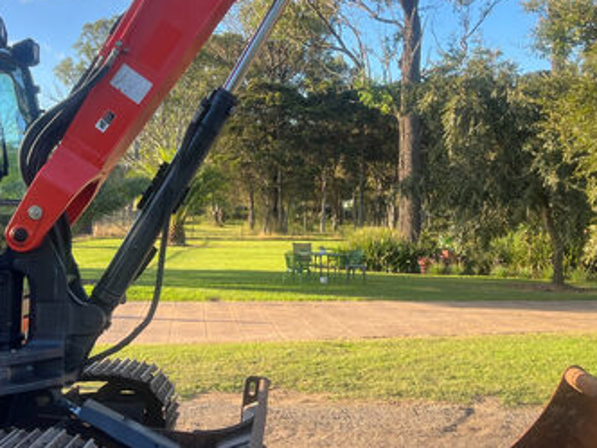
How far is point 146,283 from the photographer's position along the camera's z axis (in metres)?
17.8

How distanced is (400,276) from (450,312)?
6.92 m

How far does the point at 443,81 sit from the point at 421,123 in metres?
5.48

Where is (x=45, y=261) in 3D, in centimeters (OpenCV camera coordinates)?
(-135, 20, 430)

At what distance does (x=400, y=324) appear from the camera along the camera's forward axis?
12.7 metres

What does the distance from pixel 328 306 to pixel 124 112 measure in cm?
1080

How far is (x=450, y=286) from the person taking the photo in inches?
719

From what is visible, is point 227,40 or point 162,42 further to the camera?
point 227,40

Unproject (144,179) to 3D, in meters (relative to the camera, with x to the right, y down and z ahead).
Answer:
(-5.48, -1.61, 28.52)

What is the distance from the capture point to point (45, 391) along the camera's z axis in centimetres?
448

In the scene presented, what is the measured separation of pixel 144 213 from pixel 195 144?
47 centimetres

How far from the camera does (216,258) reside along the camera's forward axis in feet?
89.8

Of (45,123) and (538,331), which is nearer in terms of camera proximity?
(45,123)

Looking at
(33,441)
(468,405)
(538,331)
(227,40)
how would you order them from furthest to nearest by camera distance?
1. (227,40)
2. (538,331)
3. (468,405)
4. (33,441)

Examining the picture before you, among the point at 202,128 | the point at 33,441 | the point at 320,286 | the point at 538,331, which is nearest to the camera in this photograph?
the point at 33,441

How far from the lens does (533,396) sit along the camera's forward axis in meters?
7.93

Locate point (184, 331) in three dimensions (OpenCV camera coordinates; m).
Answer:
(-1.64, 1.54, 11.55)

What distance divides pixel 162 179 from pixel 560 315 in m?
11.0

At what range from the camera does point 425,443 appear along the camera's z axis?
6.43 meters

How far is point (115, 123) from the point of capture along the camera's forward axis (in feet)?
13.8

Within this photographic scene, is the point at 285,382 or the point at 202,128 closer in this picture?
the point at 202,128

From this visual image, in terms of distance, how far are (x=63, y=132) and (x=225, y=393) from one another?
4.37 meters

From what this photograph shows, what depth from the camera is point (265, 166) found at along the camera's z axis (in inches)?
1889
